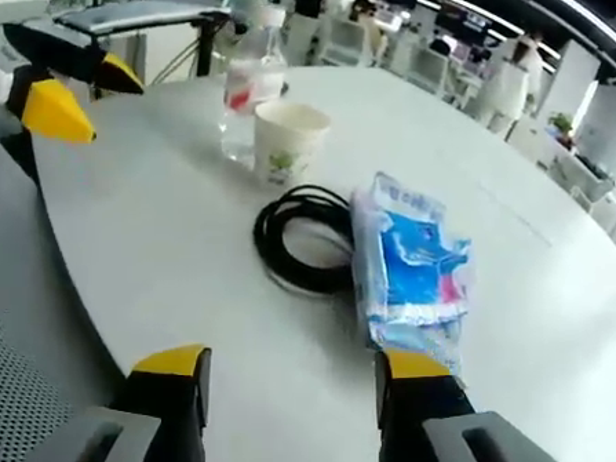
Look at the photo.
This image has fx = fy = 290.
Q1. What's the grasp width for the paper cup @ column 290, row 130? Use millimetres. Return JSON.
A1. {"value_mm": 63}

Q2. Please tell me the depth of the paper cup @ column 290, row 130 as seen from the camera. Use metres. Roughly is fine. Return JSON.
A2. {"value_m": 0.25}

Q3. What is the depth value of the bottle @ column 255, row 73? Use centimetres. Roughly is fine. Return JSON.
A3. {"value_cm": 26}

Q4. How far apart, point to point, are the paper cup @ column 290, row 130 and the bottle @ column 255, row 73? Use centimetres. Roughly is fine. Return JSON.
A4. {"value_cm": 7}

